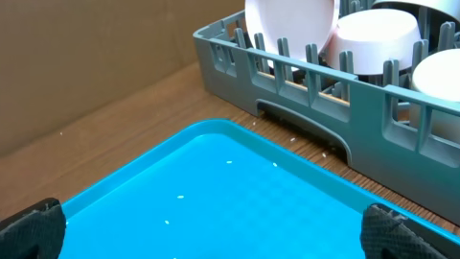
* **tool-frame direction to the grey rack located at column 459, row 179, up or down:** Down.
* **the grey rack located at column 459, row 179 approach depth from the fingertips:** 11.6 centimeters.
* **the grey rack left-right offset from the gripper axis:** Right 18.7 centimeters.
